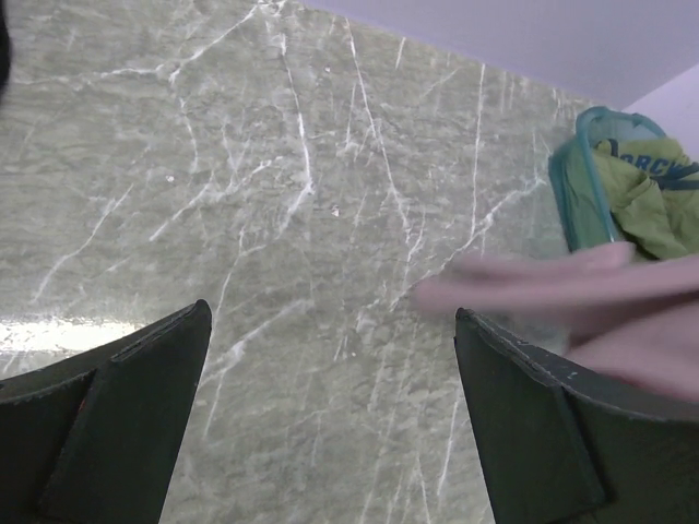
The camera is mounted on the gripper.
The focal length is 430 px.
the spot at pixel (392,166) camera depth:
542 mm
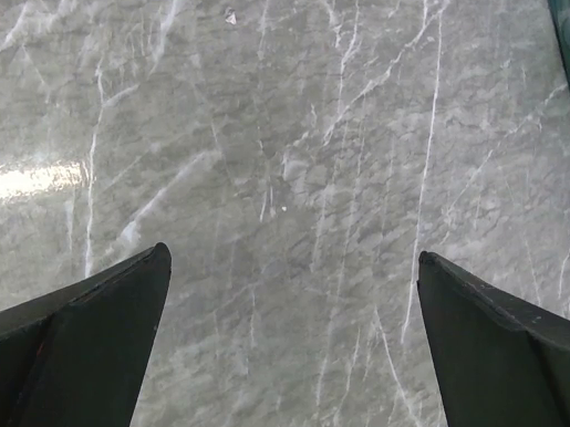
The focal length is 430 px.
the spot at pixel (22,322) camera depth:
87 mm
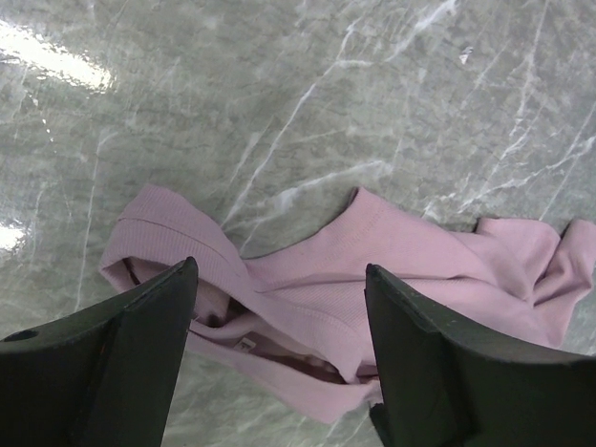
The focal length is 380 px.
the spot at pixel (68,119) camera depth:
178 mm
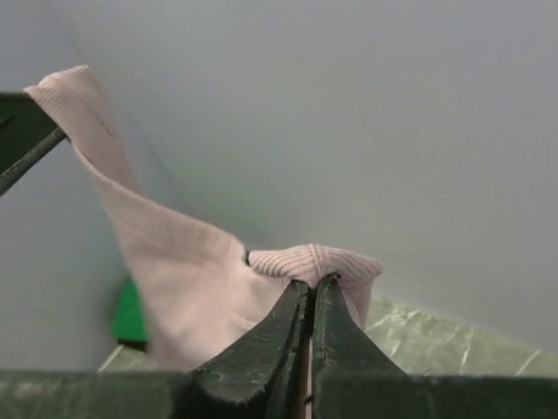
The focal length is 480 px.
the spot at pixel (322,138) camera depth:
575 mm
